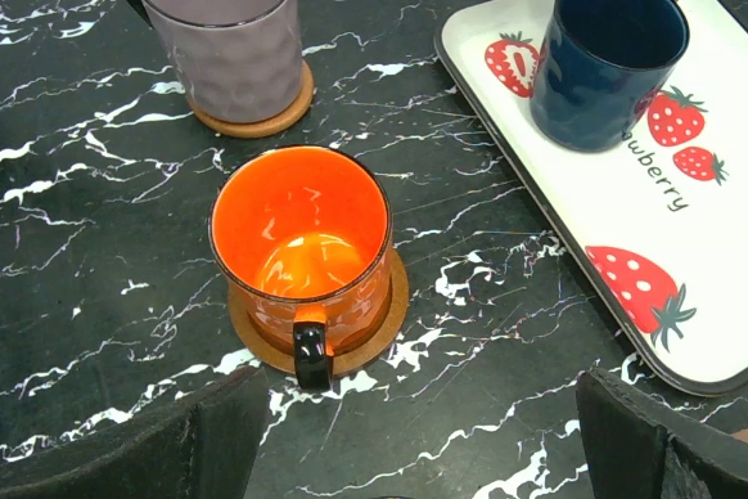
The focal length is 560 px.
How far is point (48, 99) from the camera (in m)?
0.39
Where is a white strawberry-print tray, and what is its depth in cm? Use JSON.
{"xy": [737, 225], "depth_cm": 40.7}
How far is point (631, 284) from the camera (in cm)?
37.8
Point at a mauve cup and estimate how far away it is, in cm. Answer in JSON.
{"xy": [229, 39], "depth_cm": 31.8}
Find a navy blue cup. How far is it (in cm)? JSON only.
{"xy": [616, 44], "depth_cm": 37.5}
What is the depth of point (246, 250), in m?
0.29
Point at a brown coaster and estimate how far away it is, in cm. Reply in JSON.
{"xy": [256, 129], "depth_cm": 38.7}
